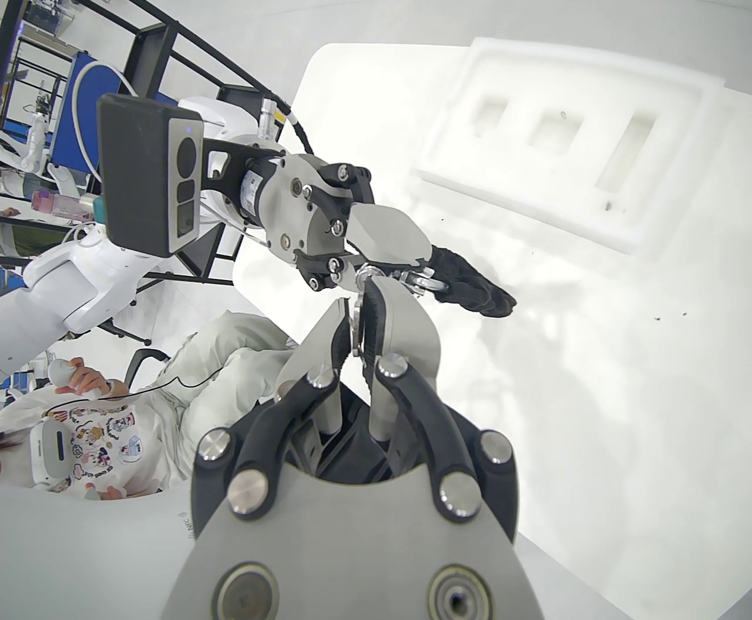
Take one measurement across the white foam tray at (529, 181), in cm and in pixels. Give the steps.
Physical span ≈ 21.3 cm
Edges: (535, 218), (596, 50)
Apparent span = sqrt((596 - 535)^2 + (218 - 50)^2) = 179 px
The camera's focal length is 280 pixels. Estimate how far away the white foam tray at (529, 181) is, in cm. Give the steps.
Distance from the camera = focal length * physical span / apparent span = 280 * 21.3 / 179 = 33.3 cm
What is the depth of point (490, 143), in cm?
37.0
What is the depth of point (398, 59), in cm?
47.6
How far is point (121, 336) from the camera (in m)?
2.396
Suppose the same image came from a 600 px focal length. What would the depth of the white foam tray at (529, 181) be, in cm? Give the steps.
Distance from the camera = focal length * physical span / apparent span = 600 * 21.3 / 179 = 71.4 cm
